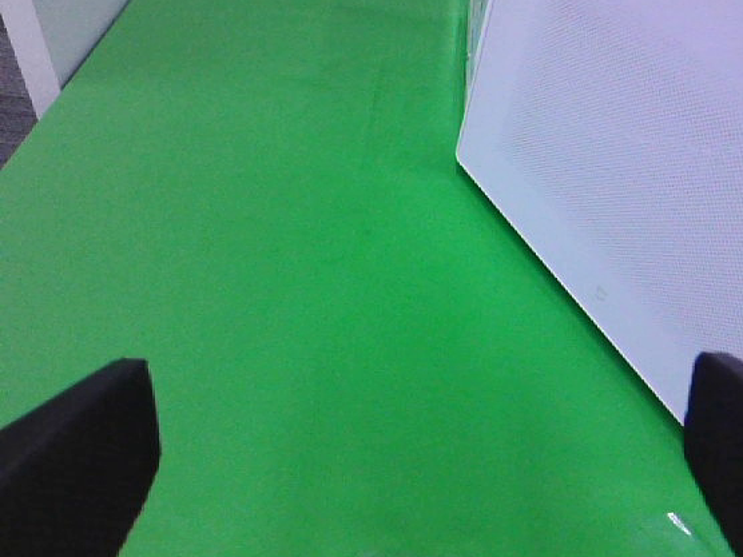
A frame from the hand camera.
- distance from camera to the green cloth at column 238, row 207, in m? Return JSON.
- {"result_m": 0.490}
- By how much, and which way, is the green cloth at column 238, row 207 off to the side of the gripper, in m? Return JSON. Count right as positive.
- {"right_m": -0.133}
